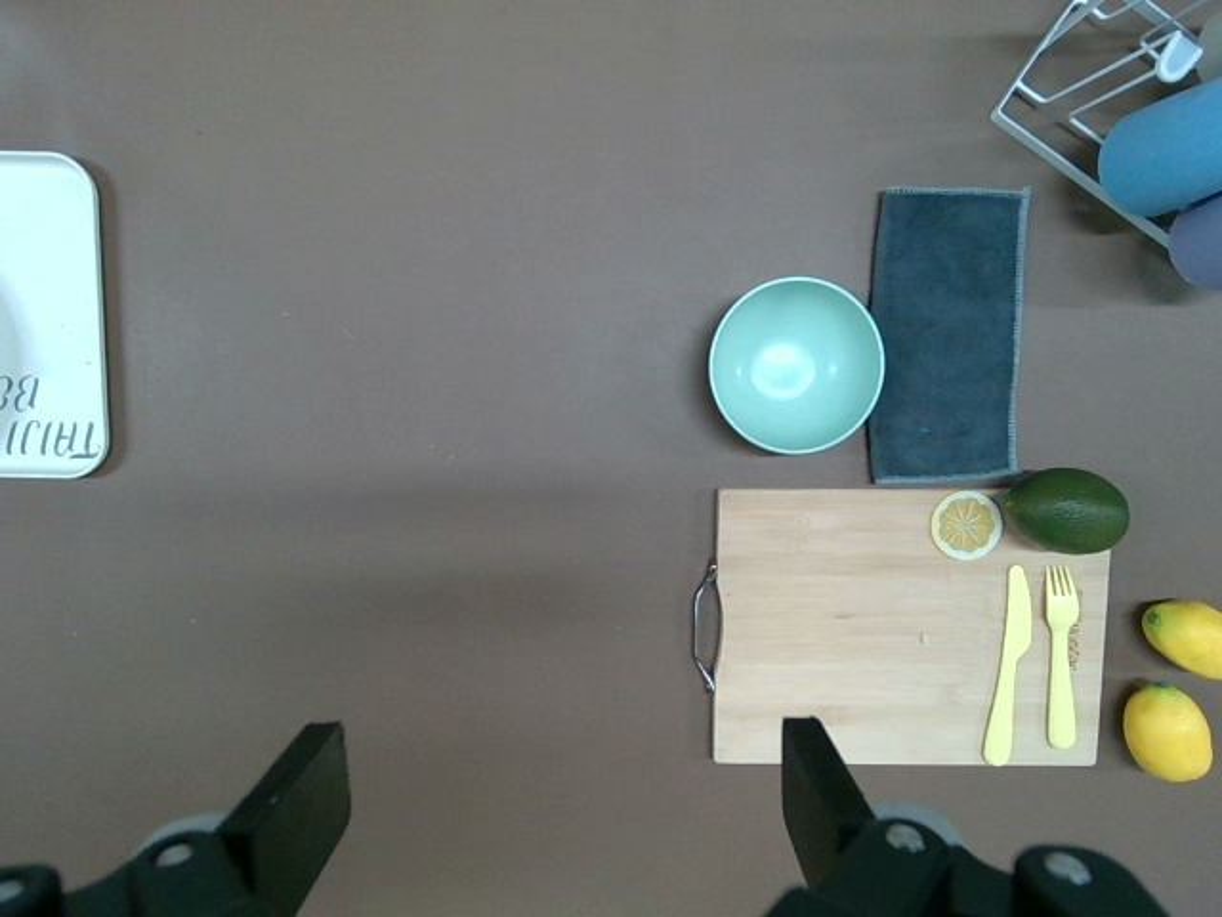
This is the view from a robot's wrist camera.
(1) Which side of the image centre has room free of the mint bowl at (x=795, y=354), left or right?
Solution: left
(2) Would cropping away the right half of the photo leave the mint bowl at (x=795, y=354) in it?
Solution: no
